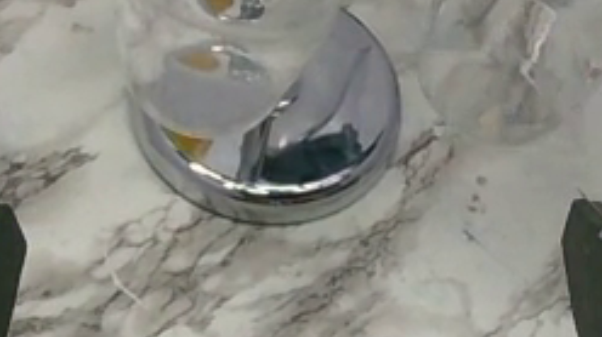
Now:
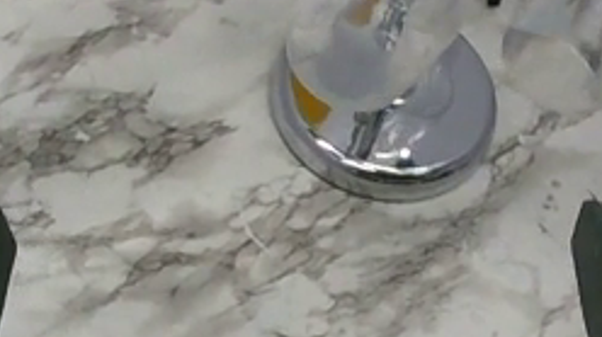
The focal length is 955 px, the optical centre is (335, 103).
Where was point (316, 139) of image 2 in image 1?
[188, 162]
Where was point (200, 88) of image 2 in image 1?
[50, 111]
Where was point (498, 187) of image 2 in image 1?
[414, 192]
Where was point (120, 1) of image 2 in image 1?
out of view
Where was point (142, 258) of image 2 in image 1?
out of view
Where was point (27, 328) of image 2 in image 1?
out of view
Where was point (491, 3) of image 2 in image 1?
out of view
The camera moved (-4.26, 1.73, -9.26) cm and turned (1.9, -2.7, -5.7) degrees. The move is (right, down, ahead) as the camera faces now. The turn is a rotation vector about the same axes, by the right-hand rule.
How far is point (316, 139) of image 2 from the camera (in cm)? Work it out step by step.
Same point in image 1: (188, 162)
Lens distortion: small
With the camera's turn undone = (188, 162) rotated by (-1.9, 2.7, 5.7) degrees = (227, 181)
Parallax in x = 227 - 316 = -89 px
Pixels from centre = 227 - 335 = -108 px
Depth = (focal length · move right - pixels from centre · move ahead) / parallax = (955 · (-4.26) - (-108) · (-9.26)) / (-89) = (-4068.3 - 1000.08) / (-89) = -5068.38 / (-89) = 56.9 cm
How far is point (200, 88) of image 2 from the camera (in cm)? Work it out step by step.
Same point in image 1: (50, 111)
Lens distortion: small
With the camera's turn undone = (50, 111) rotated by (-1.9, 2.7, 5.7) degrees = (97, 117)
Parallax in x = 97 - 200 = -103 px
Pixels from centre = 97 - 335 = -238 px
Depth = (focal length · move right - pixels from centre · move ahead) / parallax = (955 · (-4.26) - (-238) · (-9.26)) / (-103) = (-4068.3 - 2203.88) / (-103) = -6272.18 / (-103) = 60.9 cm
